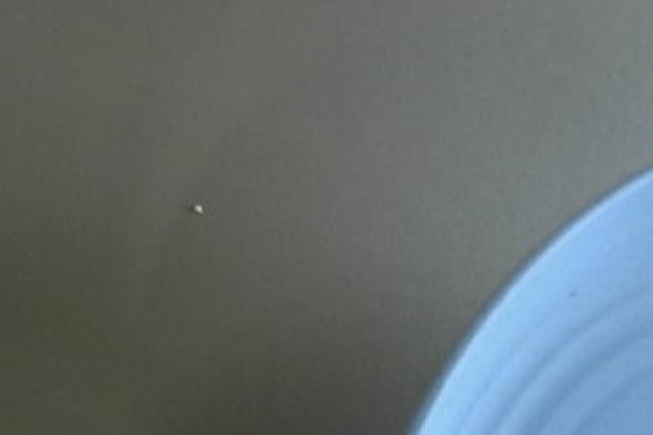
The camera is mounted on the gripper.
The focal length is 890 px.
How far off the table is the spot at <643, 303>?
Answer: It's 59 mm up.
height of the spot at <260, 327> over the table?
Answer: Its height is 0 mm.
